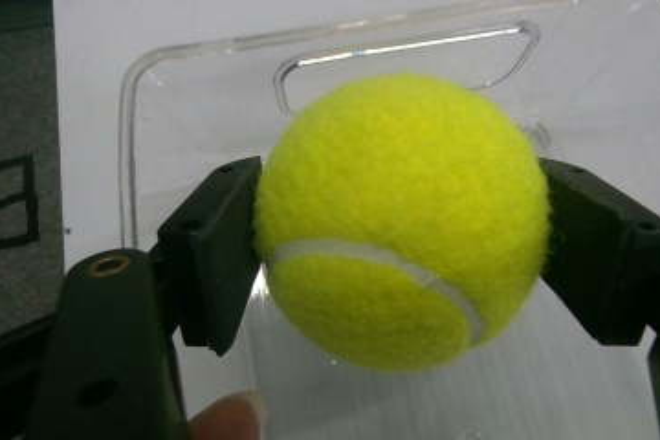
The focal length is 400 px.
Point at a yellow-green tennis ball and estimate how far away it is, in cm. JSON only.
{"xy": [400, 215], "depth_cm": 5.9}
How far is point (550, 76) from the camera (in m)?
0.18
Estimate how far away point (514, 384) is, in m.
0.15
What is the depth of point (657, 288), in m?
0.08
